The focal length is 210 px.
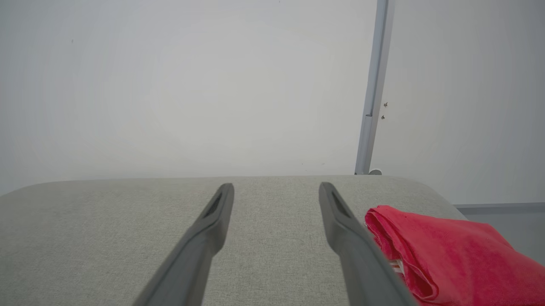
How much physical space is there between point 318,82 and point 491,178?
73.2 cm

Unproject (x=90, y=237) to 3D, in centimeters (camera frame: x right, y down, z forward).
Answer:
(-29.1, 13.7, 32.7)

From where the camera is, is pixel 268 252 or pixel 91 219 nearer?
pixel 268 252

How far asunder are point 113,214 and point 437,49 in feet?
2.816

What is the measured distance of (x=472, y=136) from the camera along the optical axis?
663 mm

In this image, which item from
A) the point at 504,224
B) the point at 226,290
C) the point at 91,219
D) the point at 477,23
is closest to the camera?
the point at 226,290

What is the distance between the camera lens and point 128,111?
1.995 ft

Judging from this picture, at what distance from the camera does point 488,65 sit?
576 millimetres

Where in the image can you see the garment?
(446,250)

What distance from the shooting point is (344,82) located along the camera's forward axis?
0.575 meters

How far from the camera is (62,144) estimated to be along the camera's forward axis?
0.651m

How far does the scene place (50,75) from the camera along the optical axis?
56.3cm

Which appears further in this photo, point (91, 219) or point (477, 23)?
point (477, 23)

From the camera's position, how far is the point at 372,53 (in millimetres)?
549

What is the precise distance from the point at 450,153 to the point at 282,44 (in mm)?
645

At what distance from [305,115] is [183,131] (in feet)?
1.204

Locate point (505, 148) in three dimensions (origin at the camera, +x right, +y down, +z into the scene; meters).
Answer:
(0.781, -0.011, 0.678)

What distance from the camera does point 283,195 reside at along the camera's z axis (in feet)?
1.353
